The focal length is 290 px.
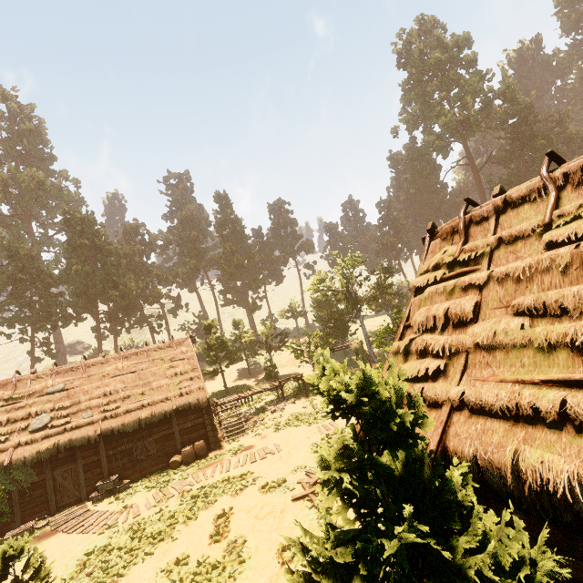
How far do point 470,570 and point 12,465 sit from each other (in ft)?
70.0

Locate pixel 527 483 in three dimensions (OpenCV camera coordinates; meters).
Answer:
(2.93, 2.38, 3.61)

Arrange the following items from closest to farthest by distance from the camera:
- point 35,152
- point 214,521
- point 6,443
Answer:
point 214,521, point 6,443, point 35,152

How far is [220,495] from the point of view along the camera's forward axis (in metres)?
12.8

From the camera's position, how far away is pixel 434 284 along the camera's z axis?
7.74 meters

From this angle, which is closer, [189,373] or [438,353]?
[438,353]

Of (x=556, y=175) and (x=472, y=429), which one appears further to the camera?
(x=556, y=175)

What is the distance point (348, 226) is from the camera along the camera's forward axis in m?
72.4

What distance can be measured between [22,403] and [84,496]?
6.85 m

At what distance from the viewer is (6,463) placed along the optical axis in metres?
14.8

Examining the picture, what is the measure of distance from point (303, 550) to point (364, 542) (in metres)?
0.72

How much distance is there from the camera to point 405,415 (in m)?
2.94

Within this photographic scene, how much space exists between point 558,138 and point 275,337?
55.7 meters

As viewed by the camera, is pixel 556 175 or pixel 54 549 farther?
pixel 54 549

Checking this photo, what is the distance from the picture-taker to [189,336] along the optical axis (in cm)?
2380

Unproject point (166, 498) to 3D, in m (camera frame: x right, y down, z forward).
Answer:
(-5.89, 9.74, 13.70)

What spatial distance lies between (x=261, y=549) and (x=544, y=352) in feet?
32.4

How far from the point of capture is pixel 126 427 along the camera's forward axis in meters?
17.3

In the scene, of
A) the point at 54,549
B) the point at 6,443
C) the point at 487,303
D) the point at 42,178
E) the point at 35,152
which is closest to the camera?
the point at 487,303

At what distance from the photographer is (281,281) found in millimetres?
65188

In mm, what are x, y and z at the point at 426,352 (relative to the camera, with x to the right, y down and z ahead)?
(3000, 1343, 6465)

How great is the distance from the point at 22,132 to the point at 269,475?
75.9 m

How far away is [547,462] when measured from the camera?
3.57 meters
